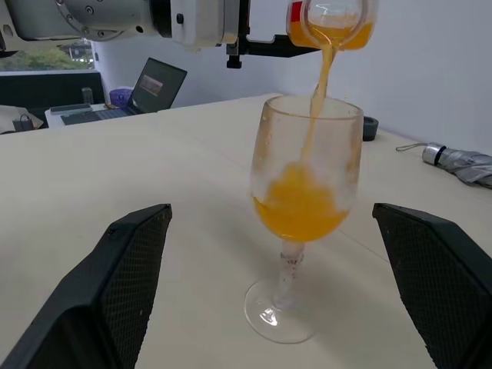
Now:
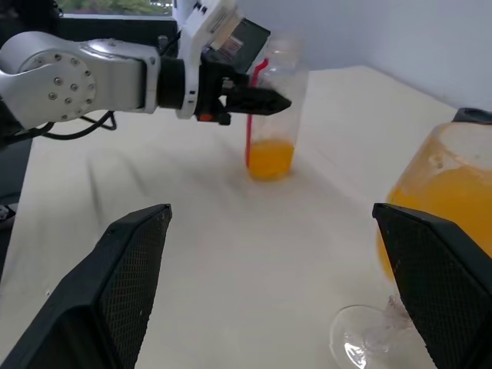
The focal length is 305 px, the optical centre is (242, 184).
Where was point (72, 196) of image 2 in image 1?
out of view
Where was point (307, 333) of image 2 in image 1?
[223, 306]
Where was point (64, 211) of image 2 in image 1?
out of view
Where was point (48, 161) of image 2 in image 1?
out of view
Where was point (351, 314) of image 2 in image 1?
[262, 284]
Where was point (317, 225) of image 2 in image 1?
[231, 220]
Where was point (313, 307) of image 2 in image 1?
[228, 285]
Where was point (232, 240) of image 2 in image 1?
hidden
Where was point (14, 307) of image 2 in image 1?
out of view
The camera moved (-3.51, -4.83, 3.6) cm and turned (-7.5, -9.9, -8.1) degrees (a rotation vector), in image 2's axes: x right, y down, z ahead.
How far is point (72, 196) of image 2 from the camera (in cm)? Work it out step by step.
Match in image 1: out of view, so can't triangulate
Depth by eye ~ 35.5 cm
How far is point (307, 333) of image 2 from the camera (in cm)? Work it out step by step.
Match in image 1: (223, 306)
Lens distortion: small
Without the rotation = (223, 306) rotated by (7.5, 9.9, 8.1) degrees = (262, 262)
Shift in y = 262 - 333 = -71 px
Pixels from centre = 262 - 184 = 78 px
Depth = (focal length * move down - pixels from centre * move ahead) / shift = (305 * (-4.83) - 78 * 3.6) / (-71) = (-1473.15 - 280.8) / (-71) = -1753.95 / (-71) = 24.7 cm
